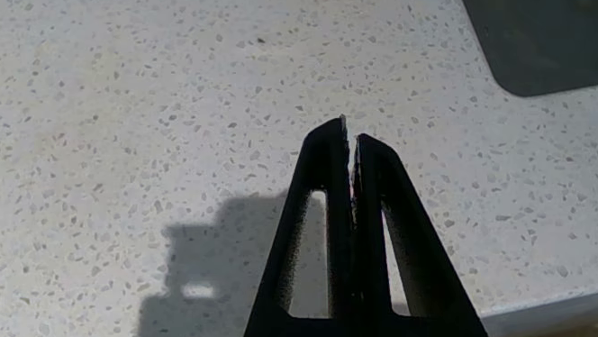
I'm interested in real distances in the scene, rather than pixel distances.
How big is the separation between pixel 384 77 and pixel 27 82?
0.606ft

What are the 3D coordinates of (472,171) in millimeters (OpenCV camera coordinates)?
(84, 2, 287)

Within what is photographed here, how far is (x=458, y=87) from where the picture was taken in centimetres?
30.7

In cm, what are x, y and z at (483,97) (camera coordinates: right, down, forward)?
(9.5, -3.6, 30.5)

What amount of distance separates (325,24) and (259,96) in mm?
58

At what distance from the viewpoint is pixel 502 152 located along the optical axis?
0.292 m

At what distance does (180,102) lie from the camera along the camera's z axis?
29.9 cm

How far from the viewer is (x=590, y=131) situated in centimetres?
29.9

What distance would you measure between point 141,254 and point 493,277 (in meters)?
0.160

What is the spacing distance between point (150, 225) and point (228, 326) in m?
0.059

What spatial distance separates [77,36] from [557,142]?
0.255m

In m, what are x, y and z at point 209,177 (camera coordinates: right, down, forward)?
(-0.043, 0.004, 0.282)

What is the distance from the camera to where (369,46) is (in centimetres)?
31.6

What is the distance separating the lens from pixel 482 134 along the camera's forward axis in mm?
296

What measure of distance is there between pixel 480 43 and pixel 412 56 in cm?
4.0

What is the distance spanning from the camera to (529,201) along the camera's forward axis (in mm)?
282

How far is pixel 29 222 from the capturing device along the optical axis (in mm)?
271

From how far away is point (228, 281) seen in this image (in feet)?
0.864
